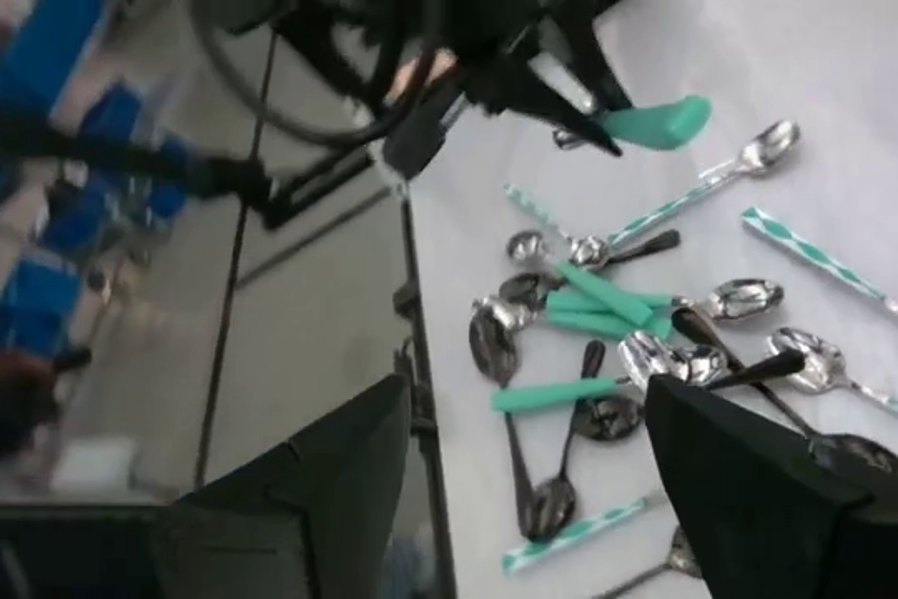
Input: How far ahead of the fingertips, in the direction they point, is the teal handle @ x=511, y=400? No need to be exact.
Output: About 31 centimetres
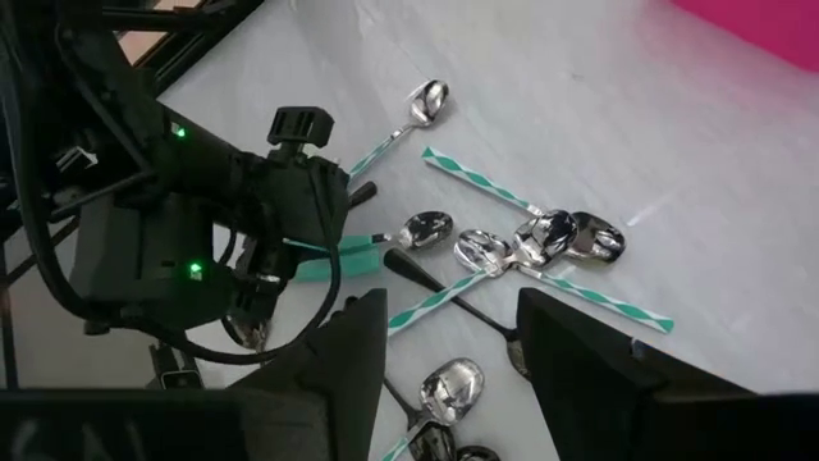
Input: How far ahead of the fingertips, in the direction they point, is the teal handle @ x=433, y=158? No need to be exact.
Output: About 31 centimetres
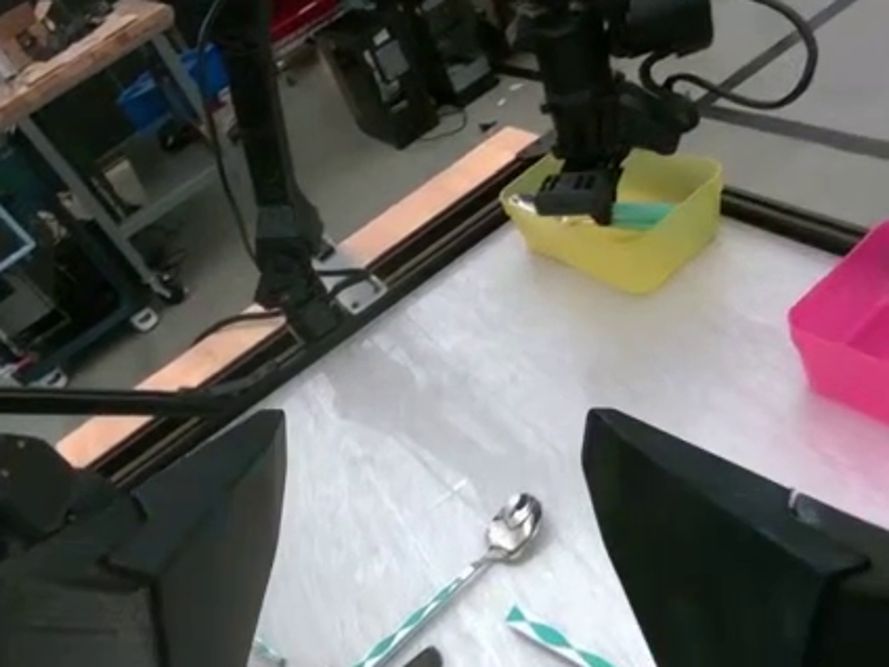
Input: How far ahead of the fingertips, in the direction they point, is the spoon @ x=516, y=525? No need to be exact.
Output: About 30 centimetres
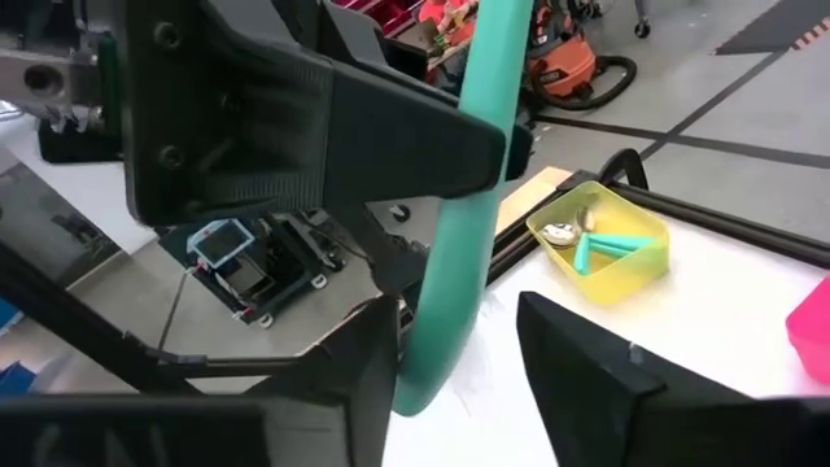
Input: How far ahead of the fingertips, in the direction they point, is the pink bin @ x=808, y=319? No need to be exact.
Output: About 23 centimetres
